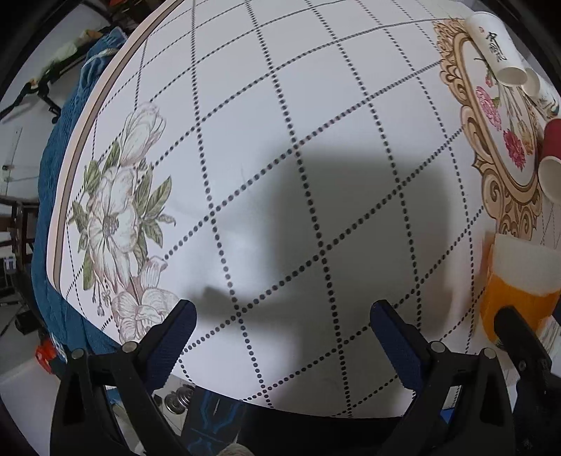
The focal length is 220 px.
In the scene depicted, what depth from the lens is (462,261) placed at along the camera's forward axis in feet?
0.384

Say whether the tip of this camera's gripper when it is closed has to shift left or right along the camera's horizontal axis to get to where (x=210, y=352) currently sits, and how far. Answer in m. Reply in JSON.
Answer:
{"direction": "left", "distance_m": 0.053}

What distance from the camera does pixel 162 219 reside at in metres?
0.133

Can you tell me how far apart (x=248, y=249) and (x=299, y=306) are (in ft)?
0.153

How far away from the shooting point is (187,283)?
0.133 metres

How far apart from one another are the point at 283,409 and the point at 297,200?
16.3cm

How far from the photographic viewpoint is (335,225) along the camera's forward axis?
12.3 centimetres

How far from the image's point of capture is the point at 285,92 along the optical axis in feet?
0.397

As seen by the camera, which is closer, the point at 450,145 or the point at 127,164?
the point at 450,145

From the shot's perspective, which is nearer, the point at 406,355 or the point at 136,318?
the point at 406,355

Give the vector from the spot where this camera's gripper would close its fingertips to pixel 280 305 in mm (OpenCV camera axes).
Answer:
(-1, 7, -2)

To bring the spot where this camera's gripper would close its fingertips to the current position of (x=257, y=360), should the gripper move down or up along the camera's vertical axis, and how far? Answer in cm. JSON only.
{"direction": "down", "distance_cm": 5.1}

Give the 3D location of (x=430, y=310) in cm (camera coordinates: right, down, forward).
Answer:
(10.6, 5.2, 12.2)

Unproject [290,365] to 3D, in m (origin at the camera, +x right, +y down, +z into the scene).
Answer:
(0.005, 0.089, 0.131)

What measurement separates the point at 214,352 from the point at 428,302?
0.158m

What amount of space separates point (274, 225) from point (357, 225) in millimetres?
49

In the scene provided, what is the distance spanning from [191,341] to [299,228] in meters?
0.113

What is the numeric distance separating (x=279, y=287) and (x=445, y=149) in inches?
6.08

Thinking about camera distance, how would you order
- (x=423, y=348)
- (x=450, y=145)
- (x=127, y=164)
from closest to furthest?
(x=423, y=348) < (x=450, y=145) < (x=127, y=164)

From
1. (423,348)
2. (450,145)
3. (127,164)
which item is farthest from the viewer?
(127,164)

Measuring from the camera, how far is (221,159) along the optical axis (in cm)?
12.7

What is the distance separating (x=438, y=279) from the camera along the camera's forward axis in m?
0.120

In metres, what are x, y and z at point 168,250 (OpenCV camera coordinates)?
(-0.079, 0.009, 0.133)

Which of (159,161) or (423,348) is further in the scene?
(159,161)

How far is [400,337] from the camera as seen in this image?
7.4 cm

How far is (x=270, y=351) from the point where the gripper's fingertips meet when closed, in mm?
43

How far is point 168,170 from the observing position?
0.131 metres
